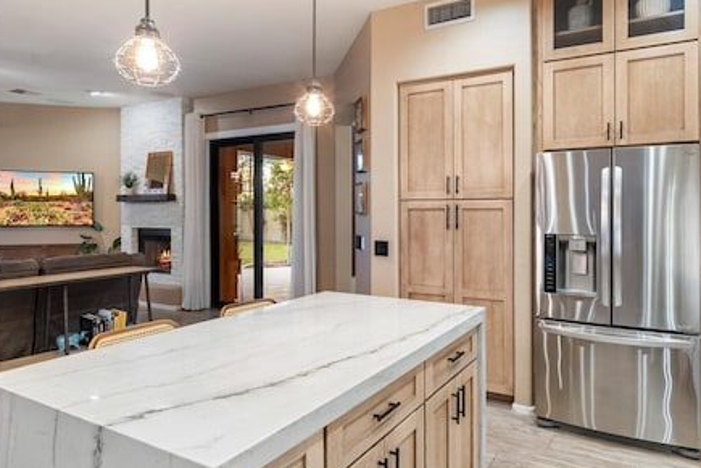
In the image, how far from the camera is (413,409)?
5.08 feet

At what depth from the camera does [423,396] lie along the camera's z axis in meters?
1.61

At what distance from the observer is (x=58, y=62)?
518 centimetres

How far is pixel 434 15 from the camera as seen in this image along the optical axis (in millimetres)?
3316

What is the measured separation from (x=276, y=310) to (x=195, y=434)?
118 cm

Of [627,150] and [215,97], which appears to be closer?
[627,150]

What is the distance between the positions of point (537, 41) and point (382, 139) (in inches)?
51.0

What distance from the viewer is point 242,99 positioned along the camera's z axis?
628 centimetres

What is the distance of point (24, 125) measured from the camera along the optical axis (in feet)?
24.6

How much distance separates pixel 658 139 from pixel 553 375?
1.55 metres

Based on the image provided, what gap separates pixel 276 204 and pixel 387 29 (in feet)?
10.5

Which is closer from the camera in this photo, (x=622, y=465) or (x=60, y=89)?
(x=622, y=465)

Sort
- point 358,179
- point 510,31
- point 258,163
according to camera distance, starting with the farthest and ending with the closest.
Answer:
point 258,163 → point 358,179 → point 510,31

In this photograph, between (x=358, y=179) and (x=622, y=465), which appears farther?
(x=358, y=179)

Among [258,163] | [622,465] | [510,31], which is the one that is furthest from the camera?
[258,163]

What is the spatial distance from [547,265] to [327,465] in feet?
6.96

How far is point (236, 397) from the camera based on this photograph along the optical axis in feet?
3.76

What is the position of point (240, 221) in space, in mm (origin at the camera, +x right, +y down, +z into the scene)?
(-1484, -179, 6591)

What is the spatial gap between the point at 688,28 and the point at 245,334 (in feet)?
9.52

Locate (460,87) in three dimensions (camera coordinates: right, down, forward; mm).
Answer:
(791, -1047, 3246)

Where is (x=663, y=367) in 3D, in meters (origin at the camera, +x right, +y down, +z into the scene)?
(1.75, 0.74, 2.50)

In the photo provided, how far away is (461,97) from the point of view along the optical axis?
3.24 m

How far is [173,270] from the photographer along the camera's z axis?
22.5 ft
